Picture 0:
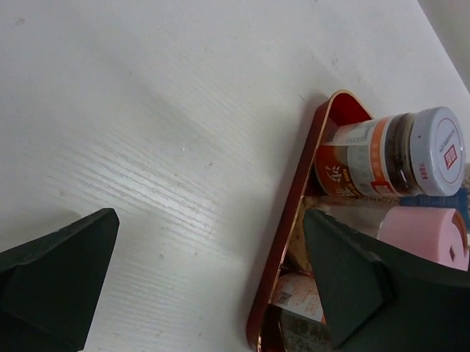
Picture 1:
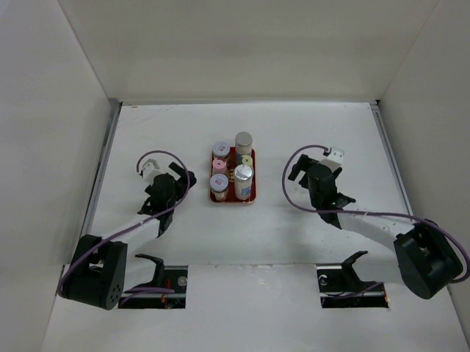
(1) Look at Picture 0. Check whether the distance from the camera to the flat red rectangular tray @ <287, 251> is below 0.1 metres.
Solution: no
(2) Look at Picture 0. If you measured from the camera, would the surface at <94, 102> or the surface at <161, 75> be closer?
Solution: surface at <94, 102>
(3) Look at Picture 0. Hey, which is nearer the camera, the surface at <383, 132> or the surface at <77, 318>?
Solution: surface at <77, 318>
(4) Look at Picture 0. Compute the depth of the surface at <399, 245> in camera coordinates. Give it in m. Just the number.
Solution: 0.190
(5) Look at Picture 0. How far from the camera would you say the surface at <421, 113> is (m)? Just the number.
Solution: 0.223
